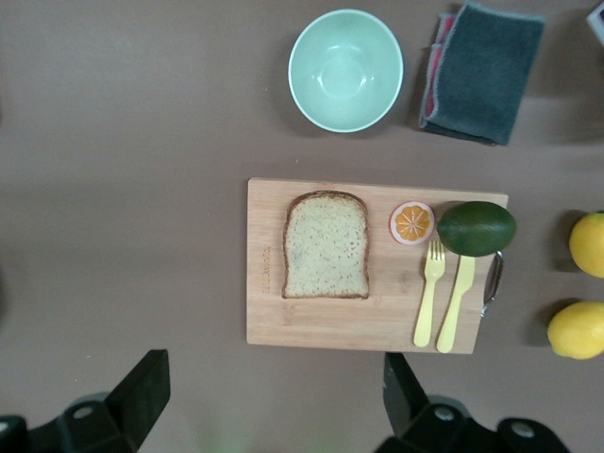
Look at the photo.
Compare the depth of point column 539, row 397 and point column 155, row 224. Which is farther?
Point column 539, row 397

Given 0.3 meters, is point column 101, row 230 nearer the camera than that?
No

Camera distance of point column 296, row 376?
0.554 meters

